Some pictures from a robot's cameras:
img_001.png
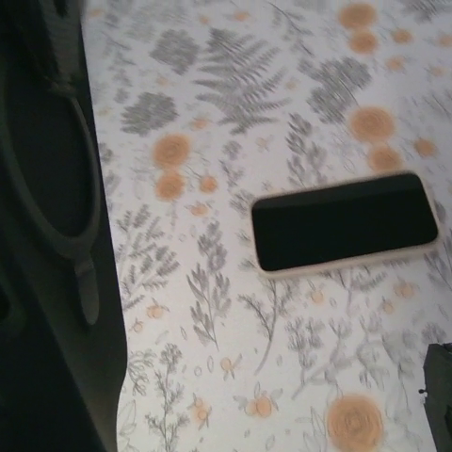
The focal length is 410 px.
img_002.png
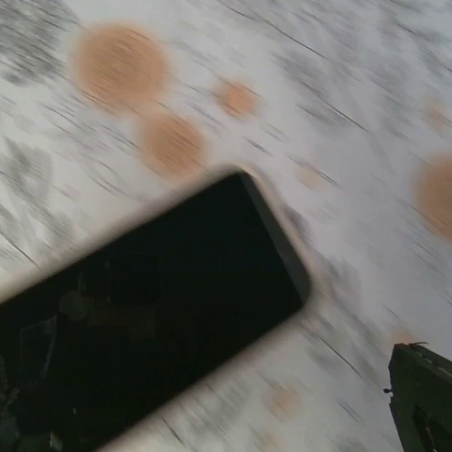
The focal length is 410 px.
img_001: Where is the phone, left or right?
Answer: Right
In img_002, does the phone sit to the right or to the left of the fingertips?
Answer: Left
